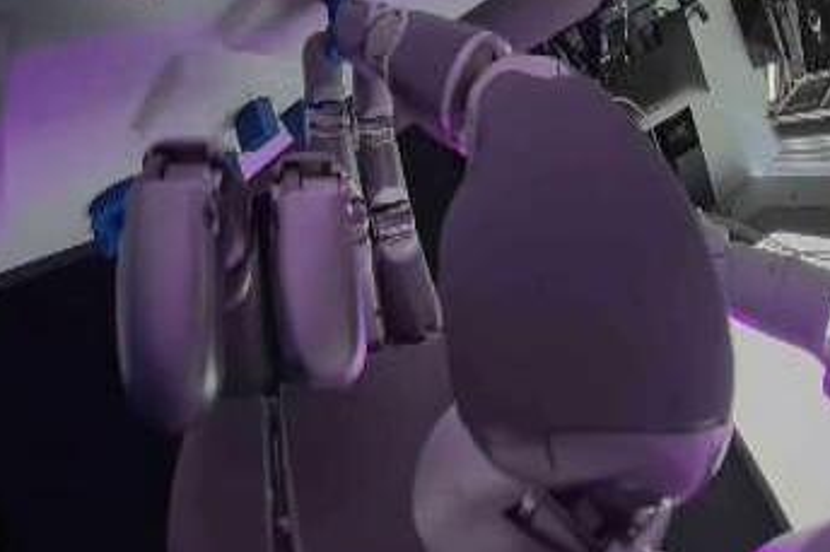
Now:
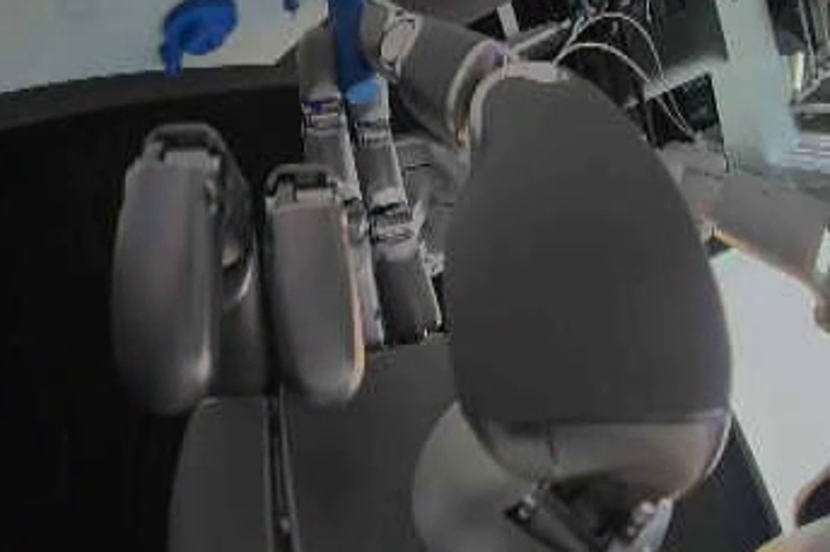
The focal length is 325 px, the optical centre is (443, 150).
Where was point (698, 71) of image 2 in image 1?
[679, 105]
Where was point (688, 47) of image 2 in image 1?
[668, 83]
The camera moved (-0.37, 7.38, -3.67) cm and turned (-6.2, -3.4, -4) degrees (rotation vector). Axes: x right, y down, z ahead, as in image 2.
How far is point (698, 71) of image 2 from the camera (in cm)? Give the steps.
Same point in image 1: (679, 105)
Lens distortion: too large to triangulate
Depth: about 118.1 cm
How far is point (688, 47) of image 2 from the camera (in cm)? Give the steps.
Same point in image 1: (668, 83)
Lens distortion: too large to triangulate
Depth: about 118.8 cm
